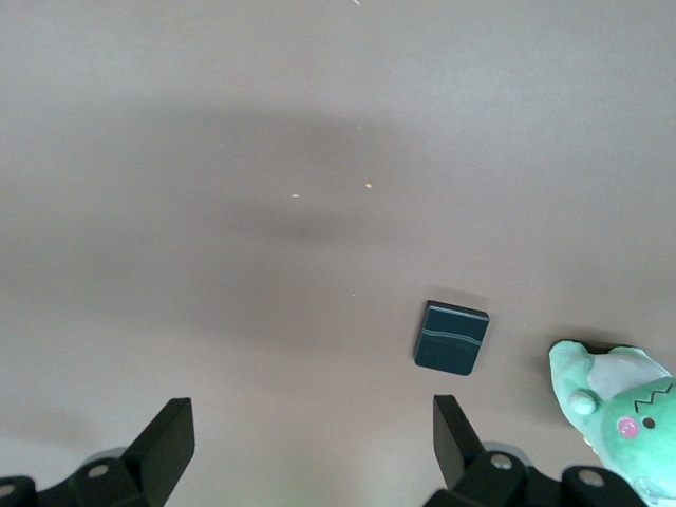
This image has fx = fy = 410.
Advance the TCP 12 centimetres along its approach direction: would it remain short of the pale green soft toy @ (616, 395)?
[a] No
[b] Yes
b
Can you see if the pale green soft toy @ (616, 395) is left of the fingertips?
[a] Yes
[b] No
b
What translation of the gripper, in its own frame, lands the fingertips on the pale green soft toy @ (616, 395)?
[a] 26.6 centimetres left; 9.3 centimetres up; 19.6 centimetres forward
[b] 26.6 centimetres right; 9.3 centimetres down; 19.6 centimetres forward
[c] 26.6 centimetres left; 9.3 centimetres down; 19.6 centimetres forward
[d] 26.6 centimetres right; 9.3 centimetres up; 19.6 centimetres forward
b
